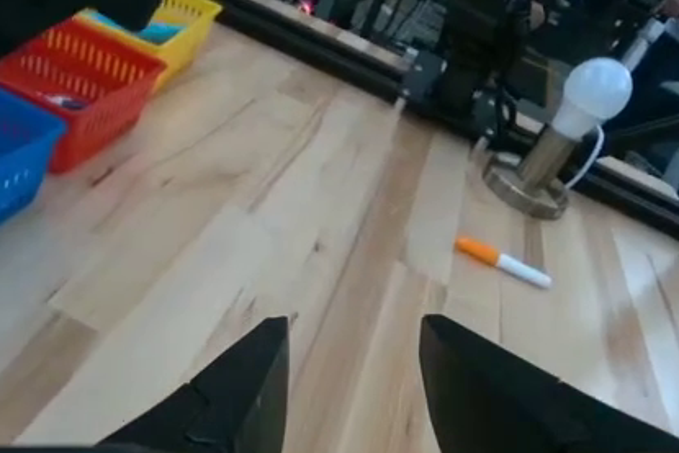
lateral delta fingertips to the marker at column 480, row 251
right: 0.131m
